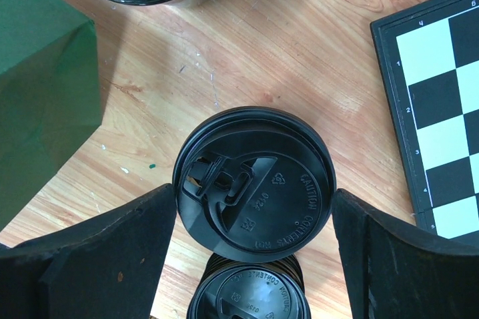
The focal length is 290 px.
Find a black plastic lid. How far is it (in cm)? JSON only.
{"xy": [254, 179], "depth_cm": 13.9}
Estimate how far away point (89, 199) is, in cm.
26.1
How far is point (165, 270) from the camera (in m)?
0.286
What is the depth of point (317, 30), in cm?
21.6
